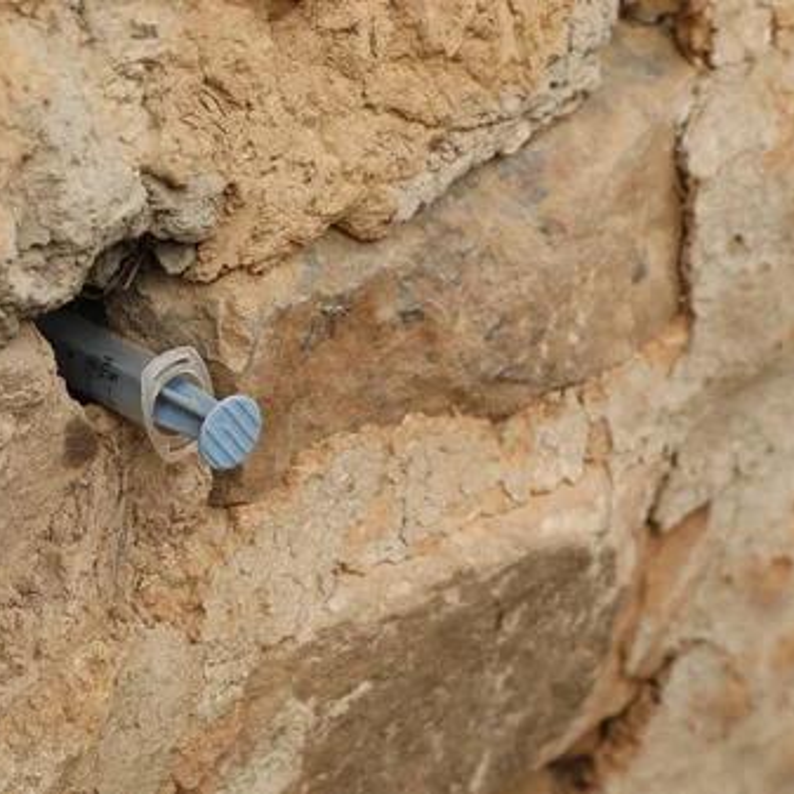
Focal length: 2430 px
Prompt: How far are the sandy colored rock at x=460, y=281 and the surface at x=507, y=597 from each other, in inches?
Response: 4.3 in

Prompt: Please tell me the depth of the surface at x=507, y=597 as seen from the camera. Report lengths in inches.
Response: 29.7 in

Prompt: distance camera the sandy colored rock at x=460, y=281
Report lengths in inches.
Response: 27.7 in

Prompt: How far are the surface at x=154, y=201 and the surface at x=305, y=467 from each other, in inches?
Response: 4.3 in

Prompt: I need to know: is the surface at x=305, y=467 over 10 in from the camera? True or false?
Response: true

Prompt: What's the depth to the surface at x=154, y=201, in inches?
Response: 24.9 in

